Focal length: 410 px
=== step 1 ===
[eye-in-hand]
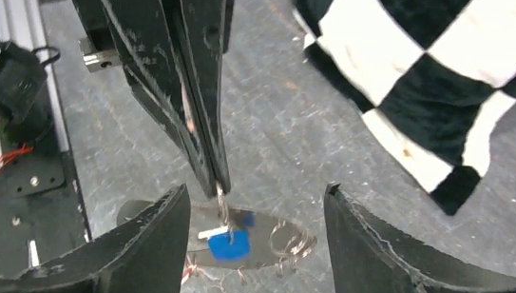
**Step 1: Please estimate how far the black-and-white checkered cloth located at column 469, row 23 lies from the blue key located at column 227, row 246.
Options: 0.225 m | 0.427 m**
0.427 m

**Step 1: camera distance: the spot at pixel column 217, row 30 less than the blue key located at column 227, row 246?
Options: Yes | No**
Yes

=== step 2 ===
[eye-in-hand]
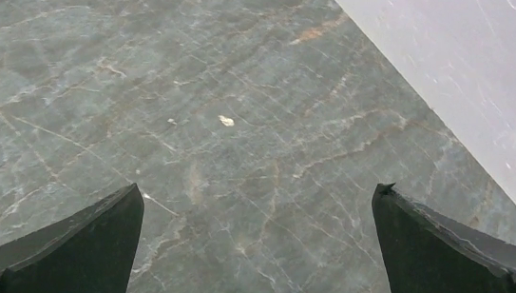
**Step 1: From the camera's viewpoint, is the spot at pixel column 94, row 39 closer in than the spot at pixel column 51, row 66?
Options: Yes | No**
Yes

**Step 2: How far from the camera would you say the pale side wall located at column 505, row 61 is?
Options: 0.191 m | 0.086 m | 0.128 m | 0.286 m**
0.286 m

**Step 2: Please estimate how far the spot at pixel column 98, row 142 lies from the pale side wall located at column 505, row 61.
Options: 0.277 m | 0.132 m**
0.277 m

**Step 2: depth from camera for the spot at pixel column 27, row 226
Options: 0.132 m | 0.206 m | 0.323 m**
0.206 m

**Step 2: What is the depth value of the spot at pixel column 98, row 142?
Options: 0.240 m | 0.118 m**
0.240 m

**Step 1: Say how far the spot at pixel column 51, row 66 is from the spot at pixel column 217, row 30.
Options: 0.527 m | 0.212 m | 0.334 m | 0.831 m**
0.527 m

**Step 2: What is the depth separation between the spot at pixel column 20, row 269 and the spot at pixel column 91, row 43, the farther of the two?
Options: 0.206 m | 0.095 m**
0.206 m

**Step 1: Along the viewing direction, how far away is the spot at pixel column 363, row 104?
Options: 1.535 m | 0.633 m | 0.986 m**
0.633 m

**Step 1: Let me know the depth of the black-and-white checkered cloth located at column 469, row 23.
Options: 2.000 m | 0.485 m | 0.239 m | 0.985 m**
0.485 m

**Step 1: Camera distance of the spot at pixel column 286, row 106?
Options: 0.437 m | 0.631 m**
0.631 m

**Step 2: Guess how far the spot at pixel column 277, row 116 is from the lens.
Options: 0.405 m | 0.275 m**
0.275 m

